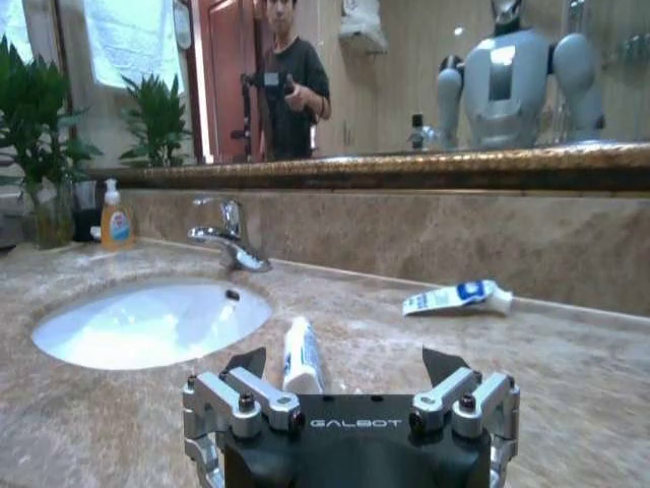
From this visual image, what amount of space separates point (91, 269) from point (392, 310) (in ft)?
2.498

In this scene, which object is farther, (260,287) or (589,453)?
(260,287)

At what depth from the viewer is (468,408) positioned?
12.4 cm

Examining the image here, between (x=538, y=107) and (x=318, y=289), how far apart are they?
3.389 feet

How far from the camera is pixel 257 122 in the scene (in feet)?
5.755

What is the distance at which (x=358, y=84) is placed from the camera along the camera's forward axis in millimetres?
2673

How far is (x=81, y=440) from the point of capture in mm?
301

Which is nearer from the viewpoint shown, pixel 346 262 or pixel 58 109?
pixel 346 262

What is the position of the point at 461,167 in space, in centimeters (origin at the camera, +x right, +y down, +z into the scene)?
(21.8, -10.2, 53.6)

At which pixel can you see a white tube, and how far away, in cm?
(303, 355), 33.3 cm

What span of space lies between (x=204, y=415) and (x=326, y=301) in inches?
16.38

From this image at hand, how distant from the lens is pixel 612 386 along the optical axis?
1.057 ft

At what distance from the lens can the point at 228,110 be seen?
2.369 metres

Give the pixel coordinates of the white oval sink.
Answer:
(132,324)

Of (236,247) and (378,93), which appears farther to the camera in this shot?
(378,93)

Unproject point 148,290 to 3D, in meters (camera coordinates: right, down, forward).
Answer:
(-0.427, 0.071, 0.782)

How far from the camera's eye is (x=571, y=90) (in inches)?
42.42

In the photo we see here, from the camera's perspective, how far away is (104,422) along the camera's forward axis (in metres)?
0.321

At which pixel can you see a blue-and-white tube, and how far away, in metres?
[457,298], 0.478 metres

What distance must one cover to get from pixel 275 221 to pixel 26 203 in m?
0.855
